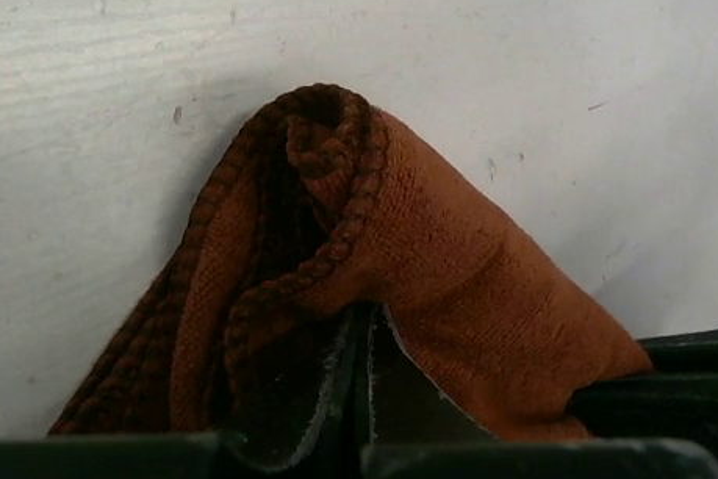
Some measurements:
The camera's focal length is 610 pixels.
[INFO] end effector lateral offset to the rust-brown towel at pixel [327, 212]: 0.006m left.
